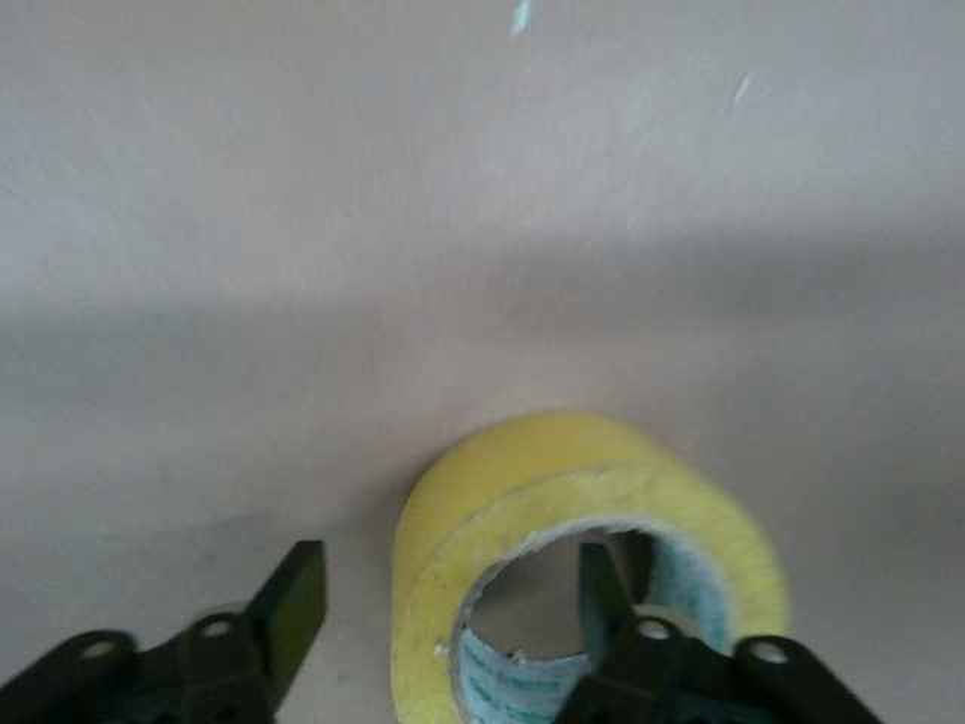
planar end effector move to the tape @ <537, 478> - Right by 0.022 m / up by 0.039 m.
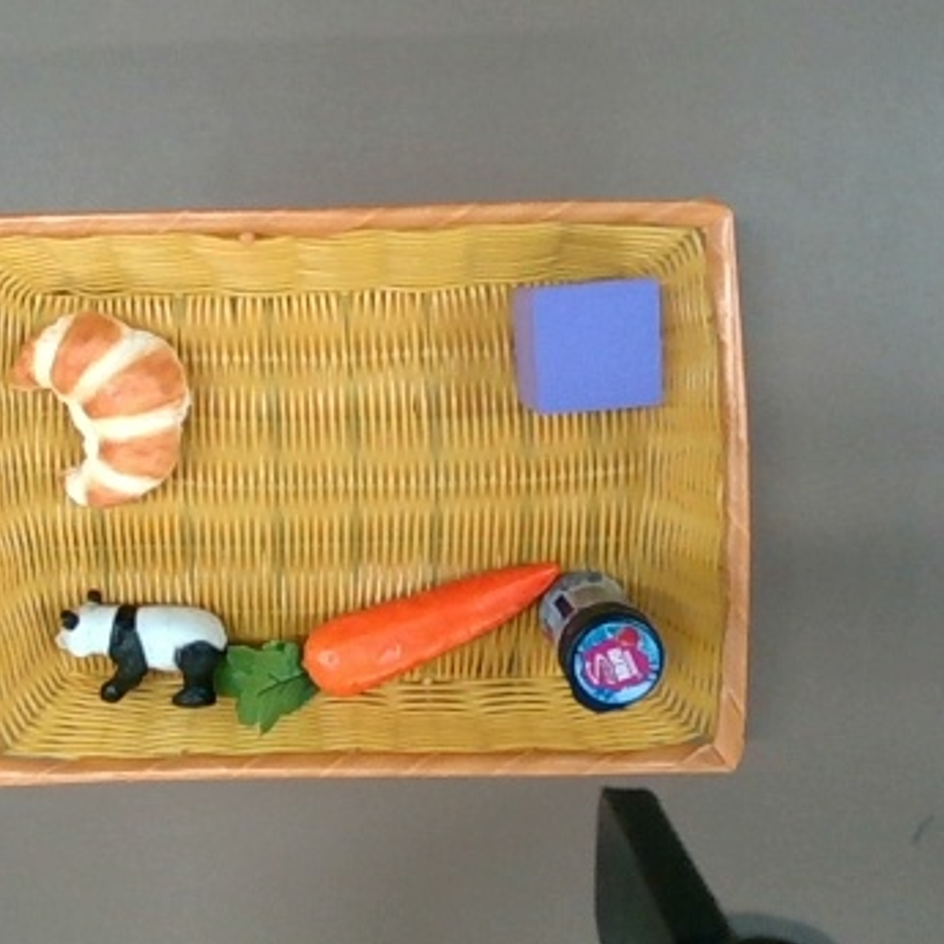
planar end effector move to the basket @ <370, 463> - Right by 0.020 m / up by 0.018 m.
